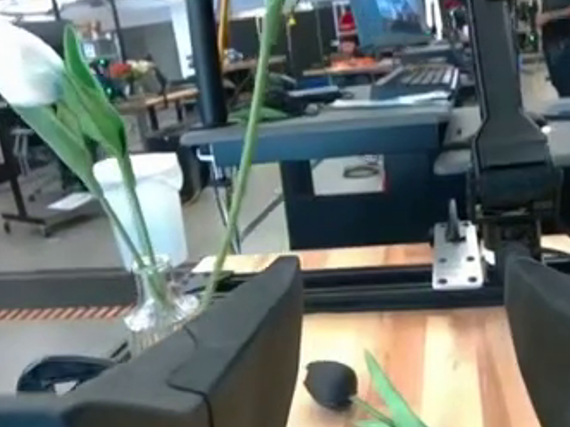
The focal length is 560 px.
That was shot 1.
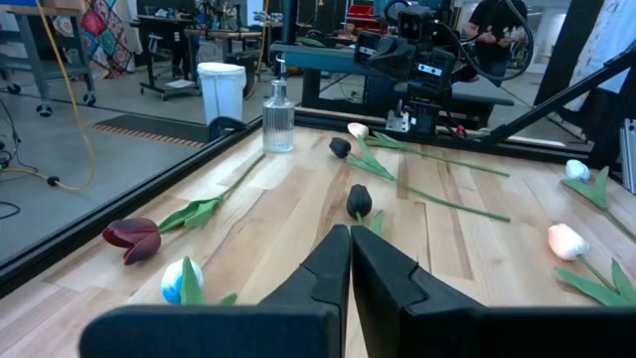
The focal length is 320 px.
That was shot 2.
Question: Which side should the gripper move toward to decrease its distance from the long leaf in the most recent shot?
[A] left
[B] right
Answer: B

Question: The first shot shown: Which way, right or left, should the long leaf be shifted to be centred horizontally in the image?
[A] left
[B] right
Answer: A

